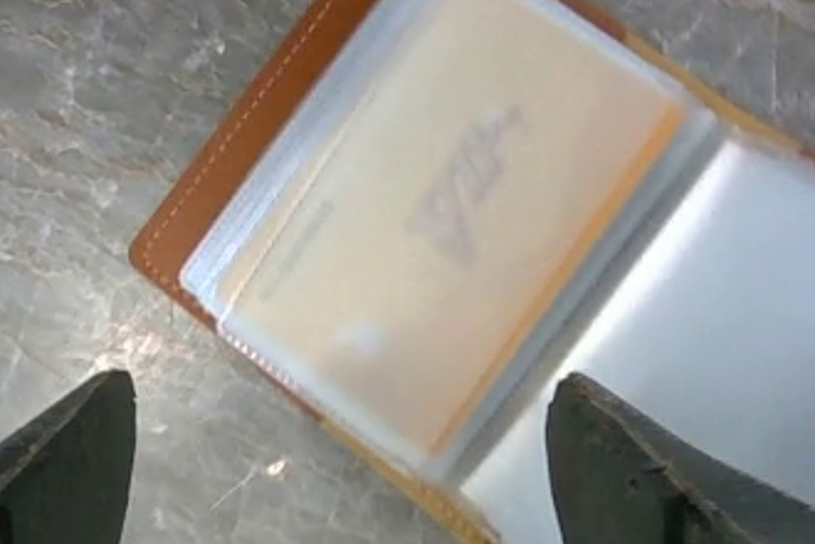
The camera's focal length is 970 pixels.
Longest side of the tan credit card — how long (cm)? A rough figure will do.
The true length of the tan credit card, not its pixel size, is 9 cm.
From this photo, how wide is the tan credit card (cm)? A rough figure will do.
The physical width of the tan credit card comes out to 6 cm.
